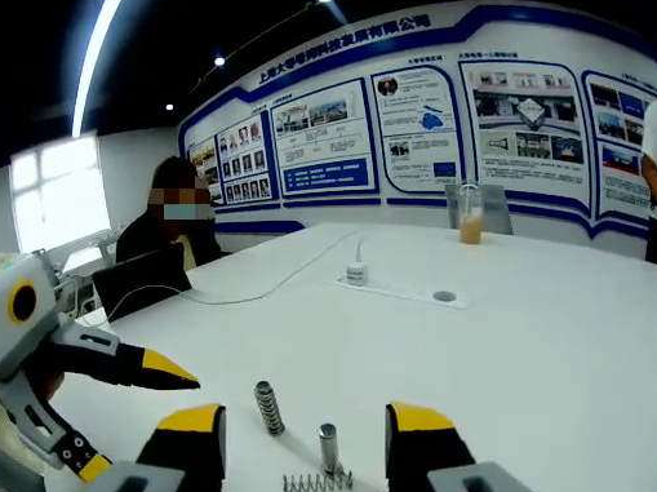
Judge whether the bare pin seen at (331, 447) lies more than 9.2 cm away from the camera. Yes
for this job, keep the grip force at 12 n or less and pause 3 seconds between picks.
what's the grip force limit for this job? the grip force limit is 12 n.
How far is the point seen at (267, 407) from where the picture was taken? The depth is 18.7 cm.
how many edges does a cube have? a cube has twelve edges.
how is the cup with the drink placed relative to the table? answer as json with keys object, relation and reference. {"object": "cup with the drink", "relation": "on", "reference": "white table"}
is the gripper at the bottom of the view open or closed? it's open
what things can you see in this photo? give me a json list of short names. ["white table", "metal springs", "metal pin", "robot gripper with yellow tips", "laptop", "person in a face mask", "cup with a light brown drink", "white cable", "wall posters", "window"]
